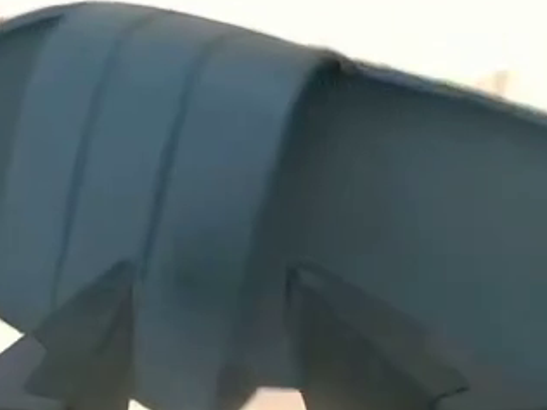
Input: Work out how far point column 92, row 63 is from the black slide near column 187, row 213.
a) 0.078 meters
b) 0.039 meters
Output: b
Input: How far is the black slide near column 187, row 213 from where the picture was taken?
a) 0.029 meters
b) 0.046 meters
c) 0.073 meters
d) 0.117 meters
Output: d
Input: Point column 329, row 21 is further than point column 199, row 75 by how much?
a) 0.105 meters
b) 0.027 meters
c) 0.053 meters
d) 0.206 meters
Output: c
Input: How much distance separates the camera from point column 156, row 66?
a) 0.115 meters
b) 0.073 meters
Output: a
Input: Are the camera and point column 272, row 104 separated by more than 0.2 meters?
a) No
b) Yes
Output: a
Input: Checking: how far is point column 92, row 63 from my camera right now?
a) 0.218 meters
b) 0.117 meters
Output: b
